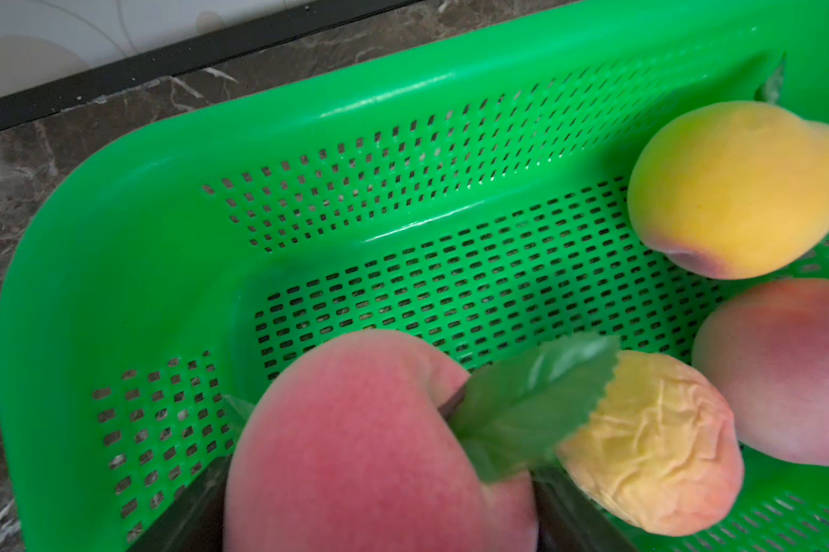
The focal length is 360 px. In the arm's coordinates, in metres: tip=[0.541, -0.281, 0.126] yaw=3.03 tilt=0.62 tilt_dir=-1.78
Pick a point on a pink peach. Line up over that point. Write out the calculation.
Pink peach: at (357, 460)
Spot straight below the gripper: (379, 471)
Offset right in the picture ~ -0.006 m
Offset up in the picture ~ 0.012 m
Picture right, in the arm's axes = (cos(yaw), sin(yaw)) = (cos(3.03), sin(3.03)) = (-0.994, 0.111)
Picture up, in the arm's axes = (-sin(yaw), cos(yaw)) = (-0.111, -0.994)
Move = offset right * picture right + offset up * picture up = -0.006 * (-0.994, 0.111) + 0.012 * (-0.111, -0.994) = (0.005, -0.013) m
New position = tip + move = (0.541, -0.281) + (0.005, -0.013) = (0.546, -0.294) m
Length of the move = sqrt(0.005**2 + (-0.013)**2) = 0.014 m
Lined up before the move (within 0.02 m)? 0.014 < 0.02, so yes
